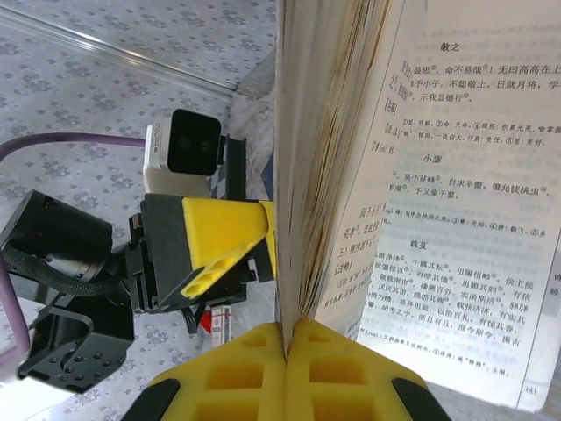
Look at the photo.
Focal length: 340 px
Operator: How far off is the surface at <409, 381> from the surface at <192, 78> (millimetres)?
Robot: Straight line: 932 millimeters.
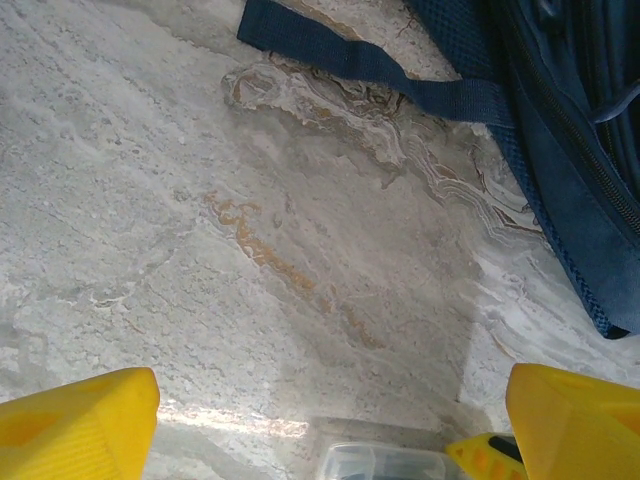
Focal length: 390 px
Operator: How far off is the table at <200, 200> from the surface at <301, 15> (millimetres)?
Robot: Straight line: 107 millimeters.
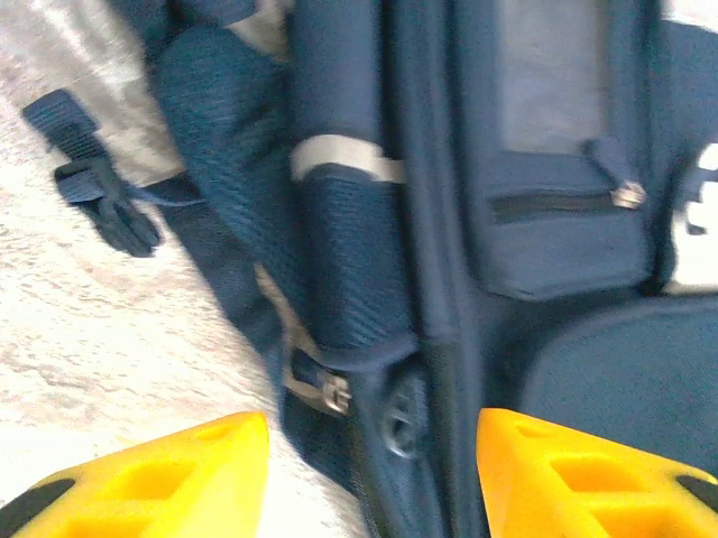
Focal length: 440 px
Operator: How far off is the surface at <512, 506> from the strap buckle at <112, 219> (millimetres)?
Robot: Straight line: 146 millimeters.
